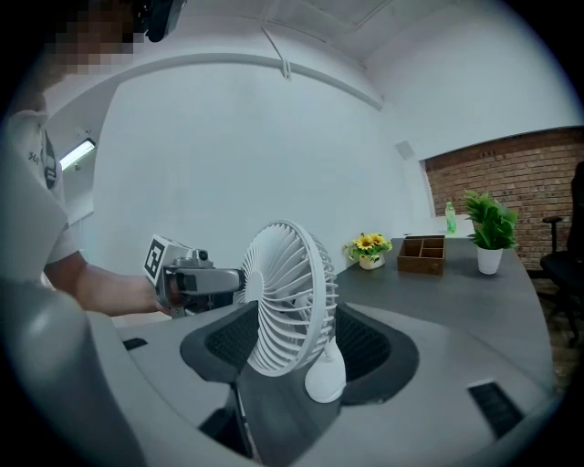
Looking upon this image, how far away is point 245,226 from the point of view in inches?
19.95

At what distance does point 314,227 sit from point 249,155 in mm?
432

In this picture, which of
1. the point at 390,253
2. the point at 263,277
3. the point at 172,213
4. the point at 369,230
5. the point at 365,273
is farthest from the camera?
the point at 369,230

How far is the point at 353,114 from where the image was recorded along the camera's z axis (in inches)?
33.94

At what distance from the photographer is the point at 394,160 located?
113.3cm

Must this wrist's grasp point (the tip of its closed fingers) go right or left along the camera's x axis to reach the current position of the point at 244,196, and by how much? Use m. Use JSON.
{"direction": "left", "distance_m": 0.195}

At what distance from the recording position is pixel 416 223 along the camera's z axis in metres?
1.276

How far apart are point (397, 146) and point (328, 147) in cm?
117.1

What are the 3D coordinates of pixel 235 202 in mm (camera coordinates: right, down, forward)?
(-228, -131, 491)

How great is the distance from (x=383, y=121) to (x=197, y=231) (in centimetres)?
201.4

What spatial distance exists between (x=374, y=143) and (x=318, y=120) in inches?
24.38

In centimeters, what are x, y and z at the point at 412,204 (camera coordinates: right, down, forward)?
(136.6, -36.9, 130.0)

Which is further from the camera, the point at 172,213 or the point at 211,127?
the point at 211,127

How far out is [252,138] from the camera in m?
0.514

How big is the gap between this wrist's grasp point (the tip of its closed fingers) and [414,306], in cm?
46.2

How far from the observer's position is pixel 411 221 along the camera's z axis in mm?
1257

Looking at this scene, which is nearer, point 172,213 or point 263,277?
point 263,277

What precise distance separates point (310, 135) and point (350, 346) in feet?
2.807

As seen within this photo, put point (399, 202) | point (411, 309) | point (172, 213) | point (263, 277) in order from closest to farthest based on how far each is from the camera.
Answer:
point (263, 277) < point (411, 309) < point (172, 213) < point (399, 202)

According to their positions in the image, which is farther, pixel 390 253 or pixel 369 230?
pixel 369 230

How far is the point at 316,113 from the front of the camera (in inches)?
26.74

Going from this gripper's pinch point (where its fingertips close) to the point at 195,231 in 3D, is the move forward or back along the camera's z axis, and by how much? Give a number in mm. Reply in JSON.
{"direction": "forward", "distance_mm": 319}

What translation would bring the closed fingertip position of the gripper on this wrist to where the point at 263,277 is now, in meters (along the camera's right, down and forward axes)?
(-0.025, -0.012, 0.024)

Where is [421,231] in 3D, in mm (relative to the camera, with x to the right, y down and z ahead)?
(1091, -45, 954)

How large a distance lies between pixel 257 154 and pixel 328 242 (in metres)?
0.530

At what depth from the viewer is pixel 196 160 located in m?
0.418

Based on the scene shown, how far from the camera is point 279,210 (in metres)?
0.571
